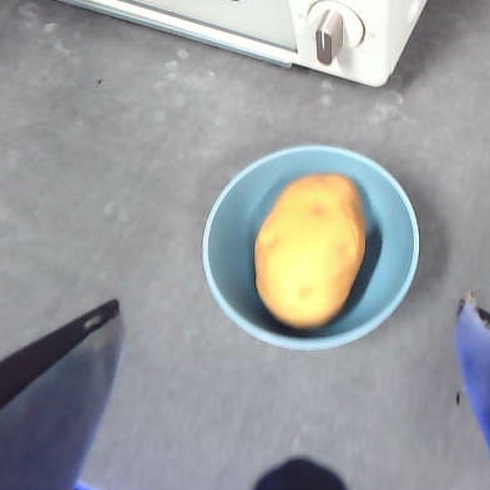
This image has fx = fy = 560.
The blue bowl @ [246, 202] lies ahead of the gripper tips, along the gripper axis, by twenty-one centimetres.
Depth-wise, along the approach, the potato lies in front of the fingers by seventeen centimetres.
The blue bowl is positioned to the gripper's left.
The potato is positioned to the gripper's right.
